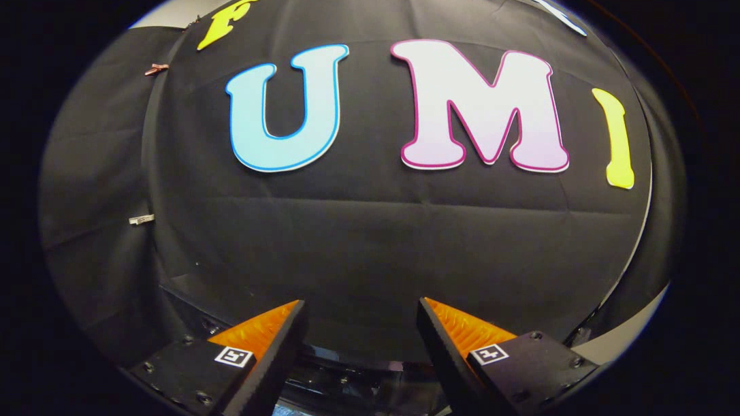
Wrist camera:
depth of point <397, 279>:
0.428 meters
estimated depth of point <528, 278>:
0.367 meters
estimated depth of point <280, 99>:
0.396 meters
